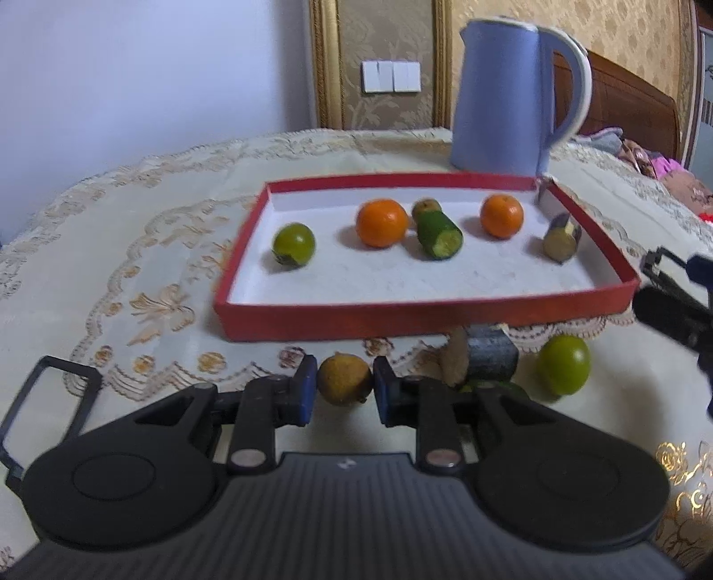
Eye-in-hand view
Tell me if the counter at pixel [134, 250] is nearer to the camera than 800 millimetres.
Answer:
Yes.
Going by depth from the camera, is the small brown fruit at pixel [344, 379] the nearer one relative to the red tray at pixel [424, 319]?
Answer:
Yes.
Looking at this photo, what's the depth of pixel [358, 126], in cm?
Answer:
87.2 centimetres.
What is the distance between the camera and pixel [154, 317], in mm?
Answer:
228 millimetres.
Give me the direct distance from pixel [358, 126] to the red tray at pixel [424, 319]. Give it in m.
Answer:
0.821 metres.
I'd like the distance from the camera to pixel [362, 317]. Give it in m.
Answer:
0.193 metres.
